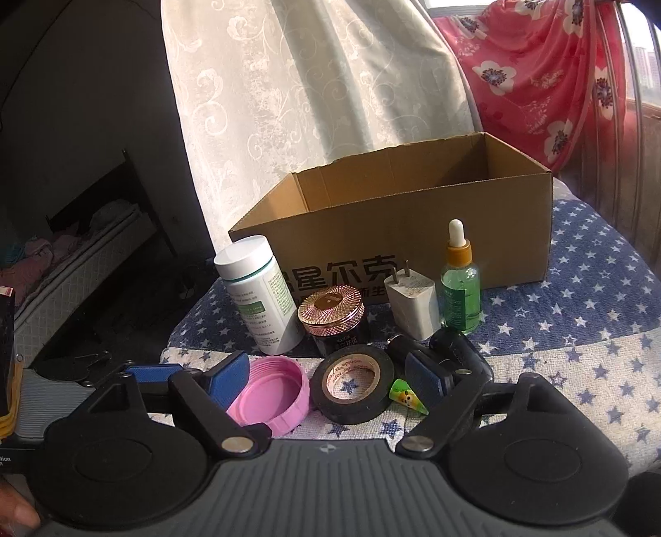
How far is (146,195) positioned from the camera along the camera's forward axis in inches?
74.76

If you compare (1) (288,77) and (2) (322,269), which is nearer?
(2) (322,269)

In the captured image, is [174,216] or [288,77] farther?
[174,216]

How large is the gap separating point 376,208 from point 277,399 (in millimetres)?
175

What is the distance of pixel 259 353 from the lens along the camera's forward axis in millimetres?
294

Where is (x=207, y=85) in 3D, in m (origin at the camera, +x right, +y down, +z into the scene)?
(-0.234, -0.379, 0.472)

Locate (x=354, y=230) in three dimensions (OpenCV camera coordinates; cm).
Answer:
(2.2, -4.4, 26.0)

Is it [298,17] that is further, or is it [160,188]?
[160,188]

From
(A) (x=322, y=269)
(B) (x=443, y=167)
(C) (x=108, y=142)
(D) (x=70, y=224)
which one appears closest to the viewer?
(A) (x=322, y=269)

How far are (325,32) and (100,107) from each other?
2061 millimetres

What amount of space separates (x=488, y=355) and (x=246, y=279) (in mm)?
201

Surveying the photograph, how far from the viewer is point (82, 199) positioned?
80.45 inches

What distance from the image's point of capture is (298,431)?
205mm

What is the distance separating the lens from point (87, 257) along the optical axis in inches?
57.65

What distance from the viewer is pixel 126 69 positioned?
1454 millimetres

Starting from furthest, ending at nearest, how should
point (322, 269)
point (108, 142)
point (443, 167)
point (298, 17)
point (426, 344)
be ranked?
point (108, 142)
point (298, 17)
point (443, 167)
point (322, 269)
point (426, 344)

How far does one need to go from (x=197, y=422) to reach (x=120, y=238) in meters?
2.158

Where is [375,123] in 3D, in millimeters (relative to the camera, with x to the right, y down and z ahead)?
(161, -546, 953)

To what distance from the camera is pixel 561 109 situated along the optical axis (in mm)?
795

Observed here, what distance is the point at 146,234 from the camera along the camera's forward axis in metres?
1.922

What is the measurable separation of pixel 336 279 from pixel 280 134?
0.517 m

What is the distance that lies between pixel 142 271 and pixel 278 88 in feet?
6.179

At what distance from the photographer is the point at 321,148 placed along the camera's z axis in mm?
961
